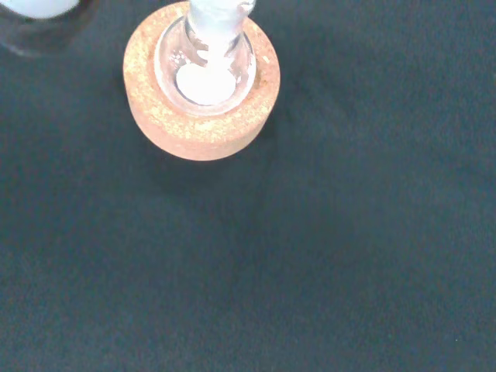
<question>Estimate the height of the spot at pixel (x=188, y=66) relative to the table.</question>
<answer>0.04 meters</answer>
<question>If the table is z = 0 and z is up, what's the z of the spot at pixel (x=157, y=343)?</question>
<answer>0.00 meters</answer>
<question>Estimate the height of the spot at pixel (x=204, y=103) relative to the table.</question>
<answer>0.03 meters</answer>
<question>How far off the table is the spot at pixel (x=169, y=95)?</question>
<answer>0.03 meters</answer>
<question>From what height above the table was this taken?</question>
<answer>0.25 meters</answer>
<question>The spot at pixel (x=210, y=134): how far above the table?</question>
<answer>0.03 meters</answer>
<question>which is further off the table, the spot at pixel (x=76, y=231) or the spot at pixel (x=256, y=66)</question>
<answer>the spot at pixel (x=256, y=66)</answer>
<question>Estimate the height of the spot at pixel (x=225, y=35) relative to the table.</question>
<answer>0.07 meters</answer>
